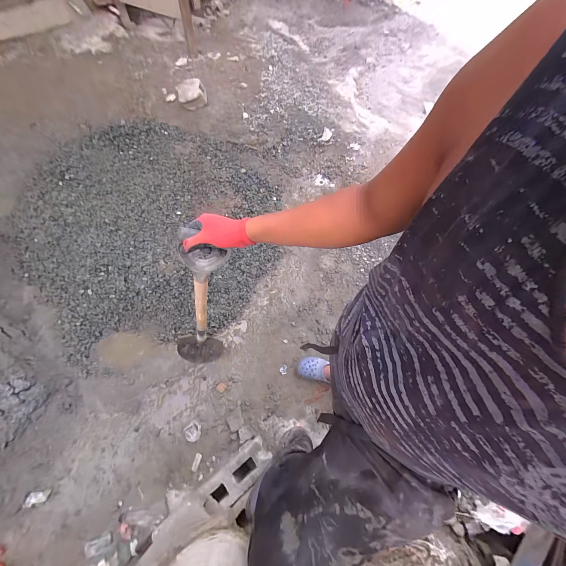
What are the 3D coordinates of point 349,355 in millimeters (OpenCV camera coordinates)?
(107, 118, 397)

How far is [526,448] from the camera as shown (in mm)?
177

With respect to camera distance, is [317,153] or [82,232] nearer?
[82,232]

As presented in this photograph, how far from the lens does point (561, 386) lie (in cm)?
15.4

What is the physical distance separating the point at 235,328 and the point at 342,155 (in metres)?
1.650

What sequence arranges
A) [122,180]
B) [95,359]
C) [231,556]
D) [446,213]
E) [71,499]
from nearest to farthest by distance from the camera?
[446,213], [231,556], [71,499], [95,359], [122,180]

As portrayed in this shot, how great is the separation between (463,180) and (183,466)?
4.720 ft

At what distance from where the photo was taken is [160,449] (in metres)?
1.153

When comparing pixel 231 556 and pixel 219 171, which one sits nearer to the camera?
pixel 231 556

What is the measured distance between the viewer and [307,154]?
2.044 metres

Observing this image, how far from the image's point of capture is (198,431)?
118.6cm

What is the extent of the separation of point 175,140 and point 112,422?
5.946 feet

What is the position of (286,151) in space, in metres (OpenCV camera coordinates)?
(0.030, -1.097, 2.039)

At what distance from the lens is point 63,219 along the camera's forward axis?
1428mm

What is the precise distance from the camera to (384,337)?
330mm

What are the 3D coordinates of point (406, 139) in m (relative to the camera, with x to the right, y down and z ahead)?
(1.049, -1.221, 2.078)

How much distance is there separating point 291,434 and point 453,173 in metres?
0.900

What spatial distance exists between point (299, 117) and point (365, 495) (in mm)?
2447

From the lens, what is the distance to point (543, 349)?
158 millimetres

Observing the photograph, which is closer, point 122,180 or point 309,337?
point 309,337

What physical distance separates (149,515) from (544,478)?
53.88 inches

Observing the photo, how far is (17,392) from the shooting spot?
1.049 m

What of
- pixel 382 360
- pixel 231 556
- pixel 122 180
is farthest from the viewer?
pixel 122 180
